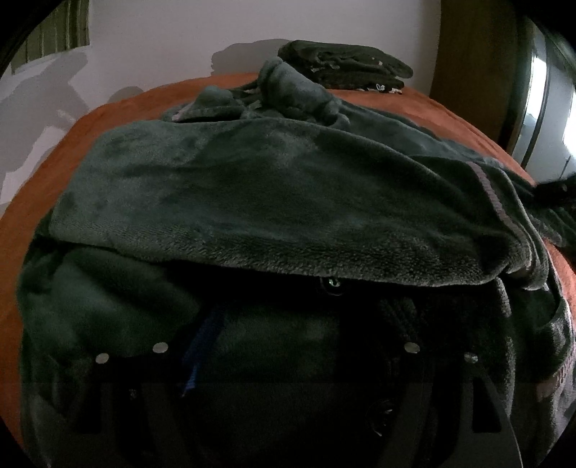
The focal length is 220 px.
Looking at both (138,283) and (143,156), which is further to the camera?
(143,156)

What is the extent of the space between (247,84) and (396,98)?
39.4cm

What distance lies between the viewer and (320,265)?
0.304ft

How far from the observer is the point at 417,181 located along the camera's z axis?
132mm

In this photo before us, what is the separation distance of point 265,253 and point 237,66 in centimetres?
105.1

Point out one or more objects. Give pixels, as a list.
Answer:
- wooden panel (475,54)
- mirror (547,107)
- orange bedcover (107,111)
- dark green fleece garment (273,187)
- white wall (162,39)

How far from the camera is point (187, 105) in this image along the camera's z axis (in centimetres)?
24.6

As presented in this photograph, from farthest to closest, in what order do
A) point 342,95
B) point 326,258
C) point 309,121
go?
point 342,95 → point 309,121 → point 326,258

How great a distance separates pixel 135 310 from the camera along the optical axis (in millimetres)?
99

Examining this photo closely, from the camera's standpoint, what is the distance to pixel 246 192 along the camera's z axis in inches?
5.02

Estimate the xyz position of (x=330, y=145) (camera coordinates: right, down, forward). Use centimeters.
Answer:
(3.2, -7.0, 14.8)

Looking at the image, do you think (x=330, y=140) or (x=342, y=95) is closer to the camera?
(x=330, y=140)

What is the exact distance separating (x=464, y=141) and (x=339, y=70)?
361mm

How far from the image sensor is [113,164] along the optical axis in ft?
0.450

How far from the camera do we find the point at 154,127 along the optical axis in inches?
6.56

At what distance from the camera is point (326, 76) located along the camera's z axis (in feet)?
1.467

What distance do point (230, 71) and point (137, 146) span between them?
0.927 meters

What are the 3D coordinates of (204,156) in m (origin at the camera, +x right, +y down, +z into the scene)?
(-0.062, -0.065, 0.151)
